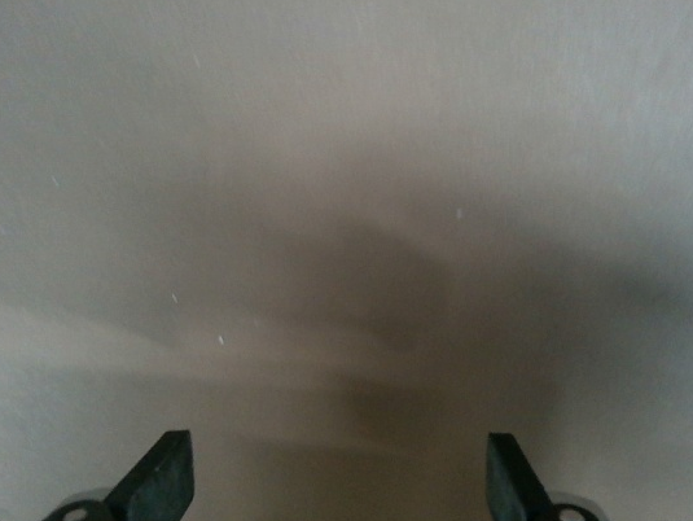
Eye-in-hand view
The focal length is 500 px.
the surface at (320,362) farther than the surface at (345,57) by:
2.0 inches
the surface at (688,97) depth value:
6.4 inches
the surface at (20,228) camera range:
7.6 inches
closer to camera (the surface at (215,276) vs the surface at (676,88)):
The surface at (676,88)
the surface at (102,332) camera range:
8.3 inches
